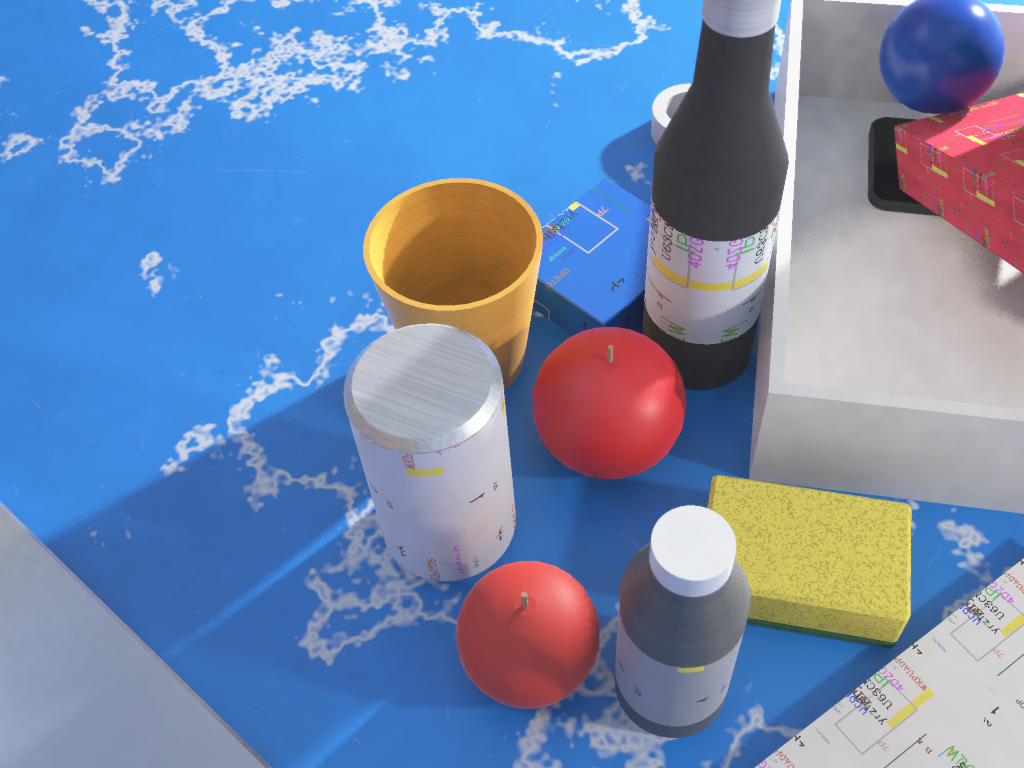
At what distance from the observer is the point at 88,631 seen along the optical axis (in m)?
0.527

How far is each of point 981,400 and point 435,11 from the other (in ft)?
1.520

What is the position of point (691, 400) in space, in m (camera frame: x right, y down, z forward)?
(0.095, 0.009, 0.601)

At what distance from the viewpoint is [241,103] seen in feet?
2.501

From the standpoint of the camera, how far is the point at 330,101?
759mm

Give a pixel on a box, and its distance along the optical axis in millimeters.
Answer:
[595,262], 622 millimeters

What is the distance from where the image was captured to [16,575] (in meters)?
0.546

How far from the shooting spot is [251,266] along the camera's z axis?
674 millimetres

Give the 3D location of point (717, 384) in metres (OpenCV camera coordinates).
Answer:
(0.109, 0.000, 0.602)

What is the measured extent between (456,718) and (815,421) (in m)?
0.211

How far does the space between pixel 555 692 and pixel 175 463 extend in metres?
0.244

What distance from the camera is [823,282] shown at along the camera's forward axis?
640mm

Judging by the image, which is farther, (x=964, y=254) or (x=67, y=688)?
(x=964, y=254)

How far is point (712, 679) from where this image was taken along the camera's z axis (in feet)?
1.468

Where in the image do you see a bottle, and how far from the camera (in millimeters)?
[680, 623], 414 millimeters

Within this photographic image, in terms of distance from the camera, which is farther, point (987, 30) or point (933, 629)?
point (987, 30)

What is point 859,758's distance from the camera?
1.564 feet

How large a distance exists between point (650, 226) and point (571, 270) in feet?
0.278
